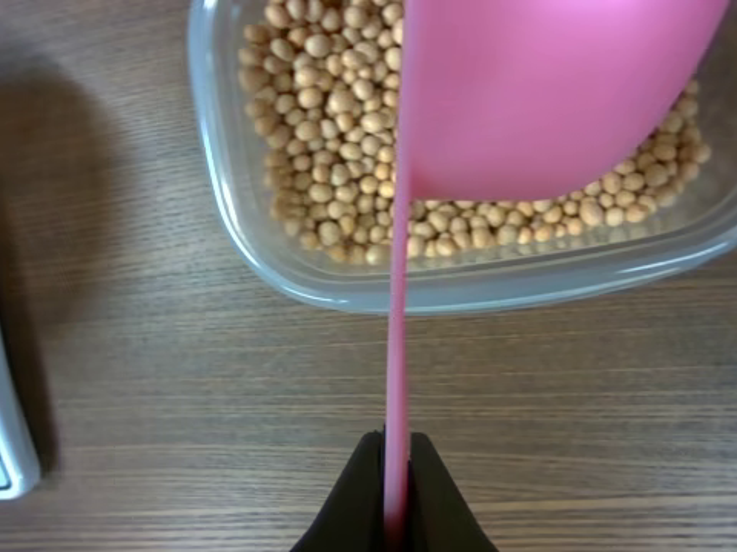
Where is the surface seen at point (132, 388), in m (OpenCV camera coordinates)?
(-0.115, 0.055, 0.249)

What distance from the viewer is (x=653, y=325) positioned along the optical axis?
0.191m

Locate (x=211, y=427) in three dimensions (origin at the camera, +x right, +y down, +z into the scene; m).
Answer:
(-0.075, 0.072, 0.241)

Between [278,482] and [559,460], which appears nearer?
[559,460]

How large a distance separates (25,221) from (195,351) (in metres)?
0.108

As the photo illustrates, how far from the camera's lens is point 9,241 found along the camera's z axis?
0.255m

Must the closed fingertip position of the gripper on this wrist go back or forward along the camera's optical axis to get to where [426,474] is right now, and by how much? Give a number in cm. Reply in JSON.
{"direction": "back", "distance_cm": 2.1}

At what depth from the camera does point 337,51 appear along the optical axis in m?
0.160

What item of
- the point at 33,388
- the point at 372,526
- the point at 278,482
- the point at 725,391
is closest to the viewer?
the point at 372,526

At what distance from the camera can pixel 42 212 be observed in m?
0.249

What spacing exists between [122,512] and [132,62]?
22.0cm

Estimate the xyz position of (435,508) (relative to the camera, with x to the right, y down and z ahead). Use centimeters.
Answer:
(0.9, 3.0, 6.4)

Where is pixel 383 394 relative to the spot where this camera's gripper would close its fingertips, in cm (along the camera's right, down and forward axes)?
(0.2, 1.9, 12.9)

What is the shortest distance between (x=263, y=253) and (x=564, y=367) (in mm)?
131

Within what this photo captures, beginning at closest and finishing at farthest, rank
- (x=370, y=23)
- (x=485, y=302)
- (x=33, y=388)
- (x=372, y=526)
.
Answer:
(x=372, y=526), (x=485, y=302), (x=370, y=23), (x=33, y=388)

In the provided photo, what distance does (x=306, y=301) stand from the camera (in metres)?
0.143

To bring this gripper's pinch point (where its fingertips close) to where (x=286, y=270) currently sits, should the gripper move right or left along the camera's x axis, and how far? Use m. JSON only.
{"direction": "left", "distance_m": 0.029}

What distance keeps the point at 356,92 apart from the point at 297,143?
25 mm

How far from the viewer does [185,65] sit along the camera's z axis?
224 millimetres

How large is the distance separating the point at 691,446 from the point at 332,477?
0.153m

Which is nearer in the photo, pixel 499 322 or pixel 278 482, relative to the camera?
pixel 499 322

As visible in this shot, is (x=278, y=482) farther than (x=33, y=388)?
No

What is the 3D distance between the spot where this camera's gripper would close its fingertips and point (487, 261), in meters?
0.070

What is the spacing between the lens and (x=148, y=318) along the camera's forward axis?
0.243 meters

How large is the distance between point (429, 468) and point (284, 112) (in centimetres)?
12.4

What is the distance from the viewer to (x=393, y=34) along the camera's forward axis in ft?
0.522

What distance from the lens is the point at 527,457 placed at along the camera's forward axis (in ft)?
0.682
